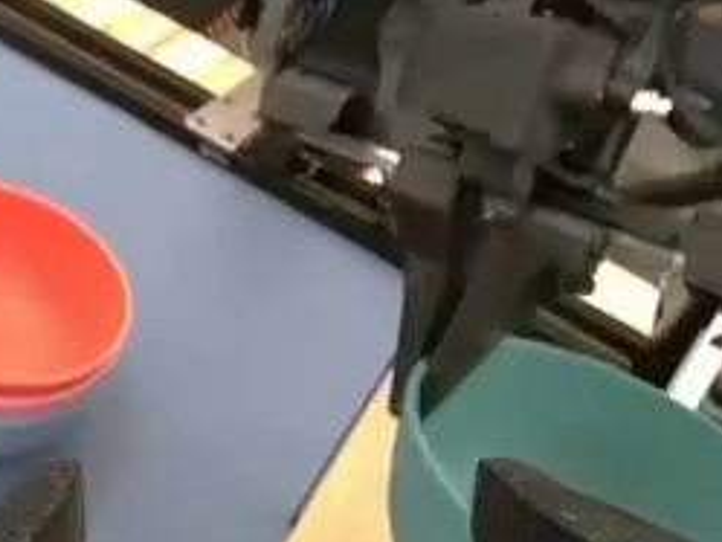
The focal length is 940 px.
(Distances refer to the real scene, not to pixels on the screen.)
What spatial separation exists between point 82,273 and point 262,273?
228mm

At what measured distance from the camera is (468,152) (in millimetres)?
320

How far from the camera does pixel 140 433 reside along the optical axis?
0.580 meters

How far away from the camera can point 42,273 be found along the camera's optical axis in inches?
21.51

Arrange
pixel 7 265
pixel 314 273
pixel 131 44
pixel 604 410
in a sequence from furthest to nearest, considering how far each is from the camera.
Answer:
pixel 131 44
pixel 314 273
pixel 7 265
pixel 604 410

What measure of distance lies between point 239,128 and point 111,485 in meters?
0.418

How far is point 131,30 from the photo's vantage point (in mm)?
950

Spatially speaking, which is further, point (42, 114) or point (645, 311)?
point (645, 311)

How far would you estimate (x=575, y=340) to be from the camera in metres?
0.826

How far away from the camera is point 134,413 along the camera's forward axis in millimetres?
590

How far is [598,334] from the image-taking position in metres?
0.842

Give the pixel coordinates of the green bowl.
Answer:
(619, 424)

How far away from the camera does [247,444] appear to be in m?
0.613

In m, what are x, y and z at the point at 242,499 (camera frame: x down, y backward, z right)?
(0.143, -0.575, -0.075)

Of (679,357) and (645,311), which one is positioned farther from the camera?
(645,311)

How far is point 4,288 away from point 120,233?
0.608ft

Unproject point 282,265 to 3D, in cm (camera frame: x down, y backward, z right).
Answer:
(-0.4, -77.4, -6.7)

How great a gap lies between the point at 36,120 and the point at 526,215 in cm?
58.2
